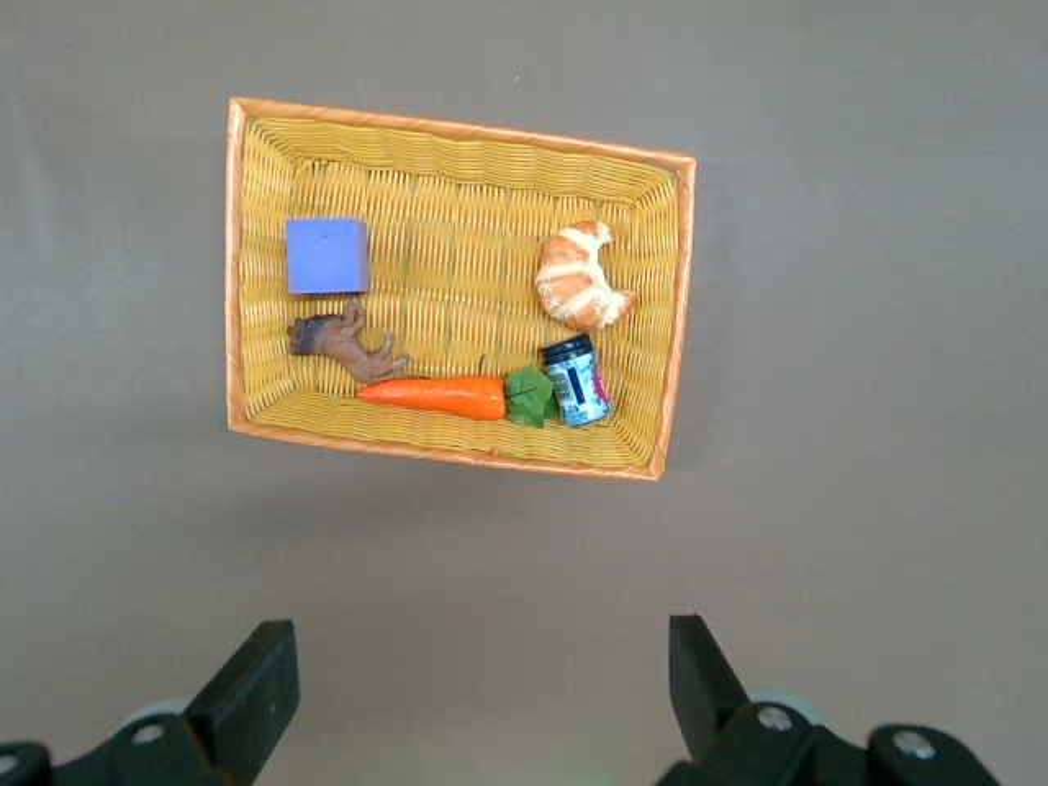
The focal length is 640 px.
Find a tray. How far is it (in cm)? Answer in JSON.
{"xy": [675, 313], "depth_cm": 55.9}
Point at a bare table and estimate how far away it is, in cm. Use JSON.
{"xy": [850, 326], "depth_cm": 61.3}
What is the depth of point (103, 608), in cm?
64.0
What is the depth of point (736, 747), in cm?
9.7
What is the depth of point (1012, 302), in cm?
61.2
